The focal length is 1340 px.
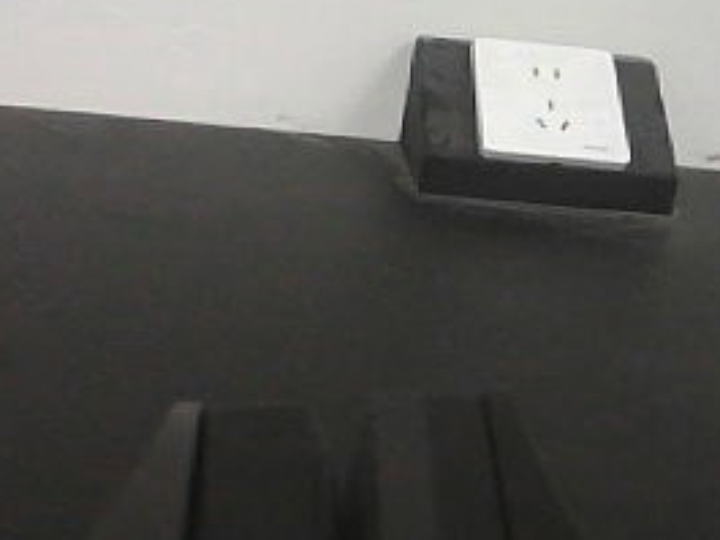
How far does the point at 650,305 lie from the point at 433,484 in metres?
0.558

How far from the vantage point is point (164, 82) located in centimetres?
78.9

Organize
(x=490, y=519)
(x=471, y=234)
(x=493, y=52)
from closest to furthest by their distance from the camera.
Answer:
(x=490, y=519), (x=471, y=234), (x=493, y=52)

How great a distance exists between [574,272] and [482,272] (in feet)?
0.163

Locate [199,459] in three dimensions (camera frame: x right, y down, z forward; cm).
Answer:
(-1.3, 1.5, 11.1)

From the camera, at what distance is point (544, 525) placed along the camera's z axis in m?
0.103

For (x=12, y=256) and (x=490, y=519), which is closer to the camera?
(x=490, y=519)

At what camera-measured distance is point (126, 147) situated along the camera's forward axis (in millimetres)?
742

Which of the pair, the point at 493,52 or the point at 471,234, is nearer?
the point at 471,234

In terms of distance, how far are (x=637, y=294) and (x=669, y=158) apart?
5.37 inches

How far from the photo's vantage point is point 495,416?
0.376 feet

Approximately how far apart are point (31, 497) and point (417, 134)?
379 millimetres

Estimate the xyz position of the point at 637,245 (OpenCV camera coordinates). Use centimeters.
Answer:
(14.7, -1.3, 71.5)

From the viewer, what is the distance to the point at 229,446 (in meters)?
0.112

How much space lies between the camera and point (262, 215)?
681 millimetres

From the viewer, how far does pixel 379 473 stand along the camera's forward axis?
0.106 metres

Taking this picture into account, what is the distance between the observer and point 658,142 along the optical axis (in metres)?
0.765

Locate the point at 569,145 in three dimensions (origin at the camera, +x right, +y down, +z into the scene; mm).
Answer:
(117, -70, 747)

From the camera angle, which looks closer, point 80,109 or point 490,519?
point 490,519

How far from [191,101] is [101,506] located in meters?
0.397

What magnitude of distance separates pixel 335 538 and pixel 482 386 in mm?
450

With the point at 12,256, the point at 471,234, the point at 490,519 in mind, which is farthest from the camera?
the point at 471,234

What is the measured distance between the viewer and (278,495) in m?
0.106
